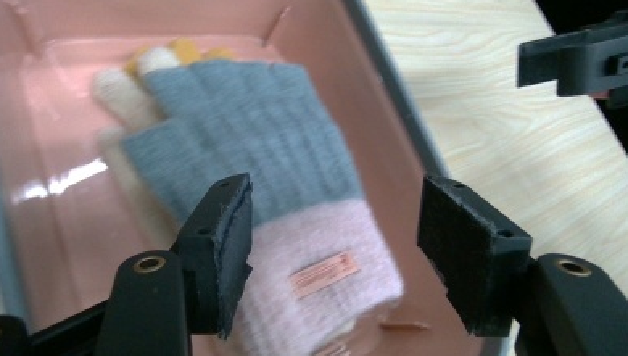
which one is more distant the pink cuff near (x=329, y=240) or the spot at pixel (x=557, y=163)
The farther one is the spot at pixel (x=557, y=163).
closer one? the spot at pixel (x=152, y=29) / the spot at pixel (x=546, y=174)
The spot at pixel (x=152, y=29) is nearer.
Measure how far the spot at pixel (x=200, y=50) and the pink cuff near (x=329, y=240) are from each other. Roughly is fine.
They're about 0.18 meters apart.
Camera distance of the spot at pixel (x=432, y=306)? Roughly is fine.
0.22 meters, roughly.
